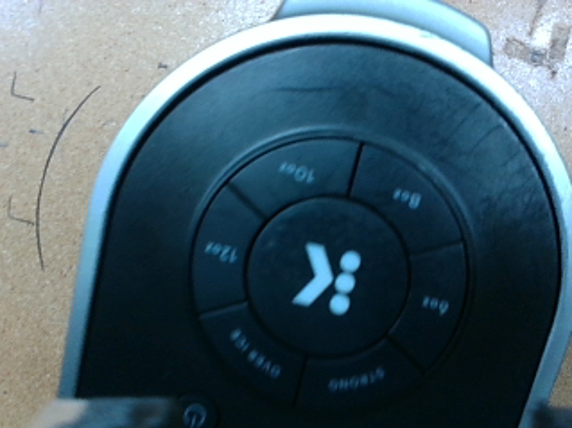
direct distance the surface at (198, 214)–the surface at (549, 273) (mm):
84
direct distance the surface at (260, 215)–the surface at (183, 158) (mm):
23
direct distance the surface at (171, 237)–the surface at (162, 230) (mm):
3
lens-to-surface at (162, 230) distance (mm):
133
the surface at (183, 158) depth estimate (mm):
130
